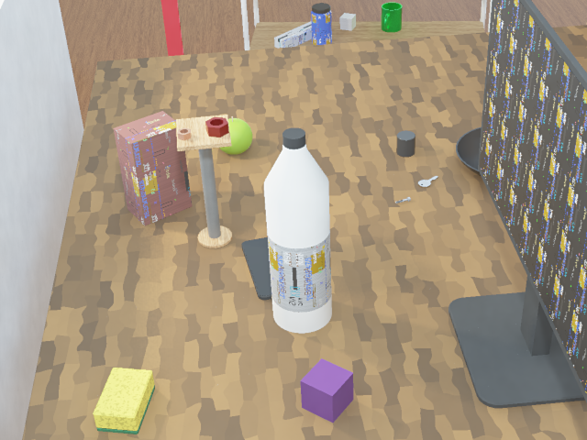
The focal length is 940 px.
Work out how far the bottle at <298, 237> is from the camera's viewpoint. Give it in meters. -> 1.27 m.
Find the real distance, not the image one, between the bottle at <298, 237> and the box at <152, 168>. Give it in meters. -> 0.39 m.
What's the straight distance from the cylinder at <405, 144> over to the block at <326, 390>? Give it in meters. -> 0.66 m.
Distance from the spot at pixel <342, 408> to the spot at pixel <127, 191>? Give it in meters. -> 0.60 m.
